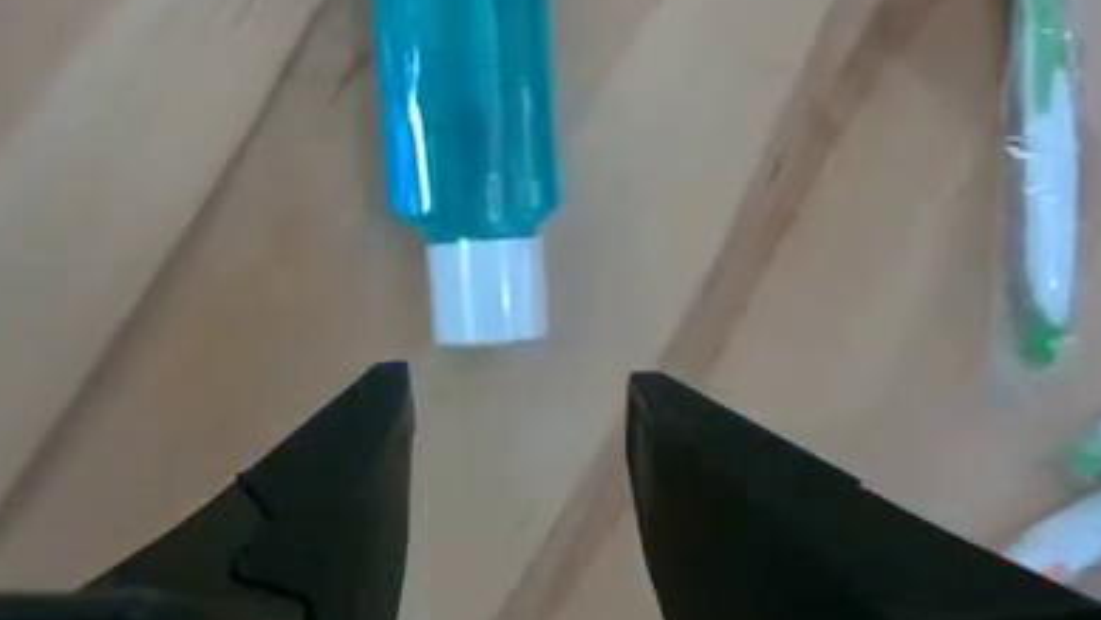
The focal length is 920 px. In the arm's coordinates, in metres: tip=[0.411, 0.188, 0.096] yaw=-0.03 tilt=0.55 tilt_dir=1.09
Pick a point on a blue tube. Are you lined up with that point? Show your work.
Blue tube: pixel (465, 97)
Spot straight below the gripper: (393, 394)
Gap right in the image ≈ 0.009 m
Gap up in the image ≈ 0.055 m
Image right, in the arm's axes = (cos(yaw), sin(yaw)) = (cos(-0.03), sin(-0.03)) = (1.000, -0.030)
Image up, in the arm's axes = (-sin(yaw), cos(yaw)) = (0.030, 1.000)
Move = gap right × image right + gap up × image up = 0.009 × (1.000, -0.030) + 0.055 × (0.030, 1.000) = (0.011, 0.055) m
Goal = tip + move = (0.411, 0.188) + (0.011, 0.055) = (0.422, 0.243) m
Length of the move = √(0.011² + 0.055²) = 0.056 m
Lined up (within 0.02 m)? 0.056 ≥ 0.02, so no
